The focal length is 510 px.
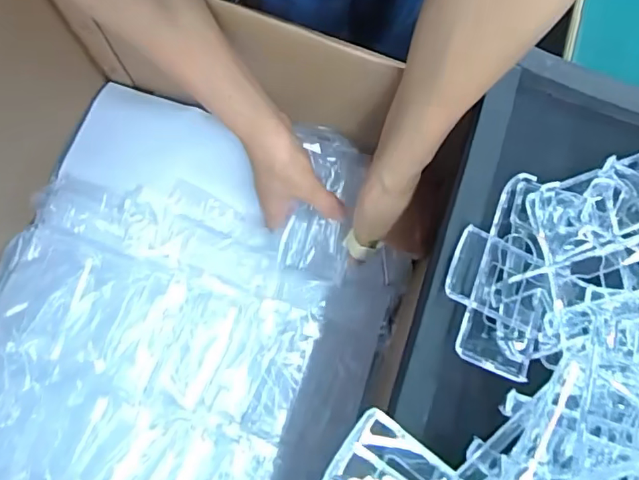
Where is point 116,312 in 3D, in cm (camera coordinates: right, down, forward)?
(-19.1, 6.7, 48.9)

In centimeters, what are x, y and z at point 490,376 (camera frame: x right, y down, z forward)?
(10.2, 8.1, 31.2)

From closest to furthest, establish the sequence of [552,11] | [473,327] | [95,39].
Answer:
[552,11] < [473,327] < [95,39]

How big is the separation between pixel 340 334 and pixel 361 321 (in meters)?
0.027

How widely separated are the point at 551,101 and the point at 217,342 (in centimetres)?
35.1

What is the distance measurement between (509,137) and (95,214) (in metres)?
0.385

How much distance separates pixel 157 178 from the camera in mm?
508

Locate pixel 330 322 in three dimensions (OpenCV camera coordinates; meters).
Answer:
(0.011, 0.079, 0.503)

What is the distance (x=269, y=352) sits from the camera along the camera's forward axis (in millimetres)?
494

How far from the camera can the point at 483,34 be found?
0.818ft

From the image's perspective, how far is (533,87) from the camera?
32.9 centimetres

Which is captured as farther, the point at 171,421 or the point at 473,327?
the point at 171,421

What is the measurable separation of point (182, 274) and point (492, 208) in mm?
308

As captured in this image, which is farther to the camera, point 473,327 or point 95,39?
point 95,39

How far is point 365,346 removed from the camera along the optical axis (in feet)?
1.688

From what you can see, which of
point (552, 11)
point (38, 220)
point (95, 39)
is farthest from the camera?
point (38, 220)

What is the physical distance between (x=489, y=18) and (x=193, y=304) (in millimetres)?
366

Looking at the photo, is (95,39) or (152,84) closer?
(95,39)

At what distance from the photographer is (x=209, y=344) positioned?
0.492 metres

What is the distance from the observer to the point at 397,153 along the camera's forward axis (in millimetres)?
338

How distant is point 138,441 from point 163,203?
0.221 meters

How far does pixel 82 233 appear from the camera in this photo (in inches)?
19.71

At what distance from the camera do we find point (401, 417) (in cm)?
28.4
